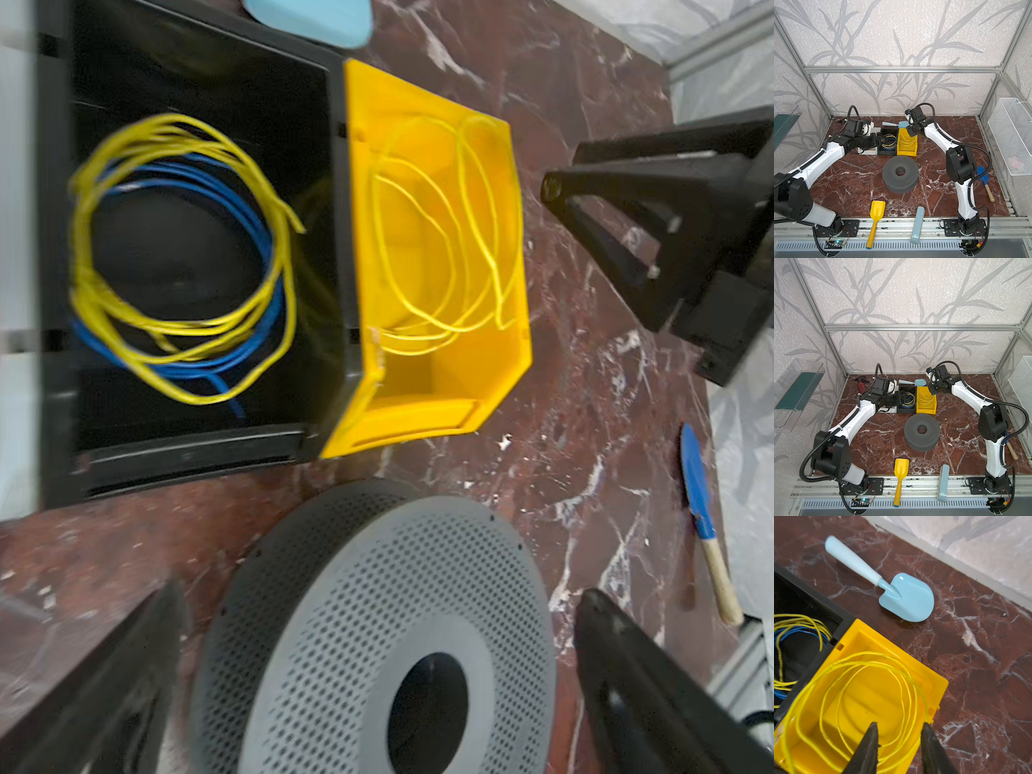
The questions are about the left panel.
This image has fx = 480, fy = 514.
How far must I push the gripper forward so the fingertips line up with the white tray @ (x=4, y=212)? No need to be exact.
approximately 87mm
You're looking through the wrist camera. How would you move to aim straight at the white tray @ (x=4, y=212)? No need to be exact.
111mm to the left and 55mm up
